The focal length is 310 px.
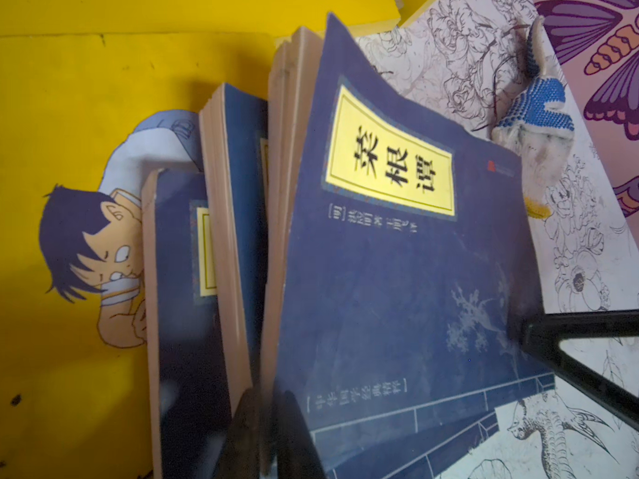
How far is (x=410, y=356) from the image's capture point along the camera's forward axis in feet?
0.446

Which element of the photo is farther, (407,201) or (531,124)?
(531,124)

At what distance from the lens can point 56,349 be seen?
8.7 centimetres

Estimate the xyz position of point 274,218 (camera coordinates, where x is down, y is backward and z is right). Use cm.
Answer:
(-0.6, -9.7, -1.5)

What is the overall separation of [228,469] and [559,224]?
37.3 cm

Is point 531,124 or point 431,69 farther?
point 531,124

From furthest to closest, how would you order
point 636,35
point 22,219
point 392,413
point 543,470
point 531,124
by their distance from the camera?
1. point 636,35
2. point 531,124
3. point 543,470
4. point 392,413
5. point 22,219

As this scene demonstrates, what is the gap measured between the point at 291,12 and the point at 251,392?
18.6 cm

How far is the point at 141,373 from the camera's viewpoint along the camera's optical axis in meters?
0.101

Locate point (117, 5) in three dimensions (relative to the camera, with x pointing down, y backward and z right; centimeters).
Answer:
(-9.5, -11.9, -8.7)

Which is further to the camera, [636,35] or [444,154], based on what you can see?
[636,35]

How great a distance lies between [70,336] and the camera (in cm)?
9.0

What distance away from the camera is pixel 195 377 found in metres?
0.092

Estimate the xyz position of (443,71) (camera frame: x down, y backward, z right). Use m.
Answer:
(-0.133, -0.279, 0.102)

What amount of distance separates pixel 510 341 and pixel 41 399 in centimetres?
21.6

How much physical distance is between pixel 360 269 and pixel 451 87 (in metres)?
0.228

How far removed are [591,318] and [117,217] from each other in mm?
211

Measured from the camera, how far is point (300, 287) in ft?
0.323

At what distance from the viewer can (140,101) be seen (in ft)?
0.359

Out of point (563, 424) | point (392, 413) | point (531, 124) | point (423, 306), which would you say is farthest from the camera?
point (531, 124)

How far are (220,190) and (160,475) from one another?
0.080 meters

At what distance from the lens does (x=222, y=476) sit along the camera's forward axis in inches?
2.39

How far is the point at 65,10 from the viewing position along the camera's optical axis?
107 mm
